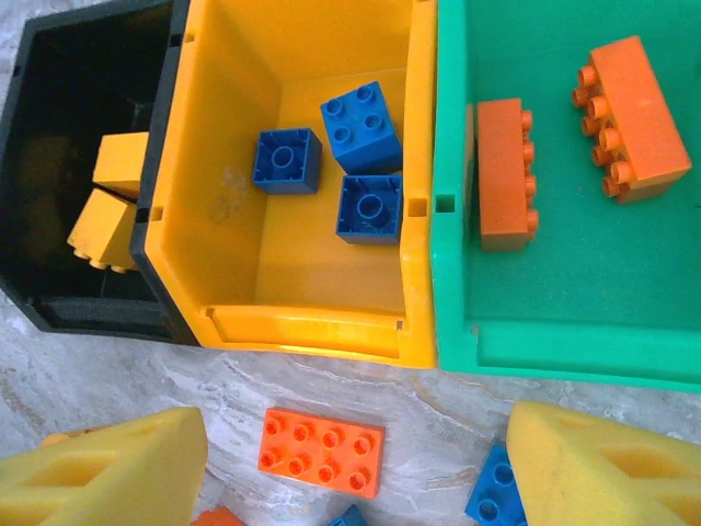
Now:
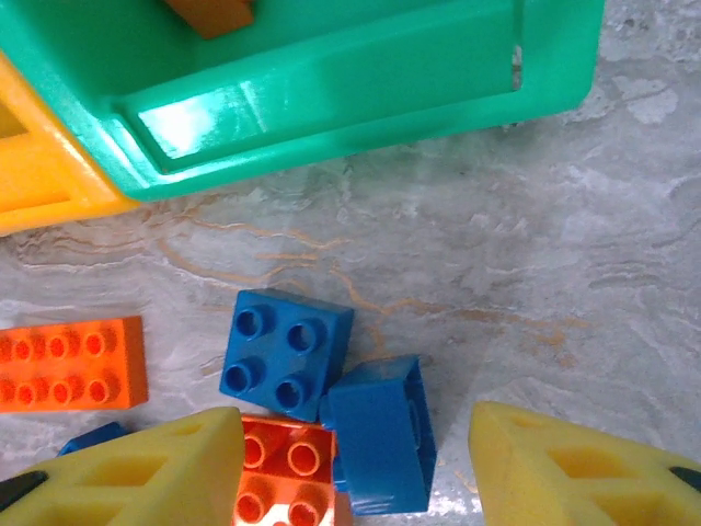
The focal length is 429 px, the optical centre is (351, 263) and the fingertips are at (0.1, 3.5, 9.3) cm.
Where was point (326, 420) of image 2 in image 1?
out of view
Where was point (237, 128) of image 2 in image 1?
[538, 353]
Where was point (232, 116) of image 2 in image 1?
[542, 347]
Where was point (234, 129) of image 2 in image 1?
[537, 353]
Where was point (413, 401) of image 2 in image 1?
out of view
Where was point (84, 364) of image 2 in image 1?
[349, 457]
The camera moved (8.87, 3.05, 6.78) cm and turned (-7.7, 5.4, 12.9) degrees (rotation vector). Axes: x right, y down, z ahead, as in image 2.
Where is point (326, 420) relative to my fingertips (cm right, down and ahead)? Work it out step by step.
In image 1: out of view, so can't triangulate
Estimated depth ≈ 10.8 cm
Right of the camera = (x − centre x) × depth / focal length = (326 − 351) × 10.8 / 429 = -0.6 cm
Down from the camera = (y − centre y) × depth / focal length = (420 − 263) × 10.8 / 429 = 4.0 cm
From the fingertips = (right, down, depth) − fingertips = (-0.6, 4.0, 10.8) − (0.1, 3.5, 9.3) = (-0.7, 0.5, 1.5) cm
Is that point where the fingertips would close? maybe
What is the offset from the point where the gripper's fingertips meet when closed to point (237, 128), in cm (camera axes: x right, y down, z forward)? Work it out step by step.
In image 1: (538, 353)
Lens distortion: small
With the camera's turn undone = (538, 353) rotated by (7.7, -5.4, -12.9) degrees = (498, 255)
Disparity in x = 498 − 237 = 261 px
Pixels from centre = 498 − 351 = 147 px
Depth = (focal length × move right − pixels from centre × move ahead) / disparity = (429 × 8.87 − 147 × 6.78) / 261 = (3805.23 − 996.66) / 261 = 2808.57 / 261 = 10.8 cm
Right of the camera = (x − centre x) × depth / focal length = (237 − 351) × 10.8 / 429 = -2.9 cm
Down from the camera = (y − centre y) × depth / focal length = (128 − 263) × 10.8 / 429 = -3.4 cm
From the fingertips = (right, down, depth) − fingertips = (-2.9, -3.4, 10.8) − (0.1, 3.5, 9.3) = (-3.0, -6.9, 1.5) cm
Is that point where the fingertips would close? no
